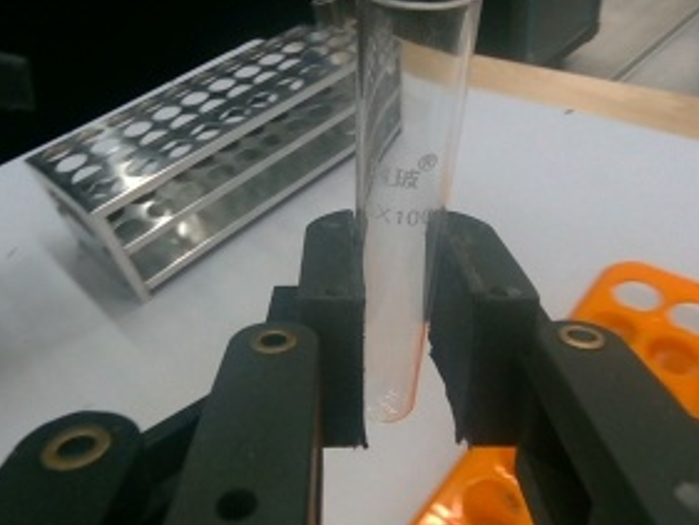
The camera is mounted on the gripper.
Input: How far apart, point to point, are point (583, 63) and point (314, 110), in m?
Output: 1.908 m.
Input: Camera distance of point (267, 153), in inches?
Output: 14.3 in.
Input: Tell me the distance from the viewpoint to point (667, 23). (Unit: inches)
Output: 82.6 in.
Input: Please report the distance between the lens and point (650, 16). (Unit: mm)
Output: 2173 mm.
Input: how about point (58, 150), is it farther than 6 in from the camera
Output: Yes.
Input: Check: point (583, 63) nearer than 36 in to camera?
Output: No.
